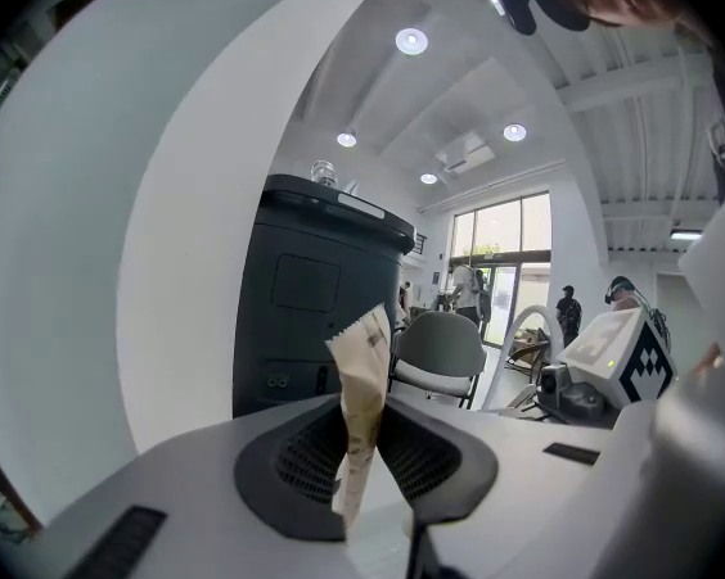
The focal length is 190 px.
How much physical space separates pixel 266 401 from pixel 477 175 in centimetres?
678.2

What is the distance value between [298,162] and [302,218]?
612.4 cm

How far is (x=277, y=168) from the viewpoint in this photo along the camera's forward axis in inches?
197.70

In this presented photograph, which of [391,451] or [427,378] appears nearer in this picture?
[391,451]

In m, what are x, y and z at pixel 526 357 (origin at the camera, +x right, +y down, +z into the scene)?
(1.759, 0.710, 1.655)

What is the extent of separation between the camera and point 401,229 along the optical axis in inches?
20.56

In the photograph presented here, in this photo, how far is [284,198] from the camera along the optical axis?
39.9 centimetres

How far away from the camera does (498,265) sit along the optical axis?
481.5cm

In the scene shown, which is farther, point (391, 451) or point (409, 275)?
point (409, 275)

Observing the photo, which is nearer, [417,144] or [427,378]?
[427,378]

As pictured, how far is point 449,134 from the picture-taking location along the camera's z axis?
4129 millimetres

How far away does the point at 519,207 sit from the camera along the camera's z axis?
4.30m

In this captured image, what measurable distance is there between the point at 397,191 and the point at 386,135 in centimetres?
187.8

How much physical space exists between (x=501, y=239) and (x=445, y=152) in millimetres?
2914

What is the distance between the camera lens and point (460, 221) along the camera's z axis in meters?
6.15

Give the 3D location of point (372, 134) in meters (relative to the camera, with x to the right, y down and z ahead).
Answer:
(0.290, -4.485, 4.783)

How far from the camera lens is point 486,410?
330 mm

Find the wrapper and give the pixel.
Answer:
(364, 353)
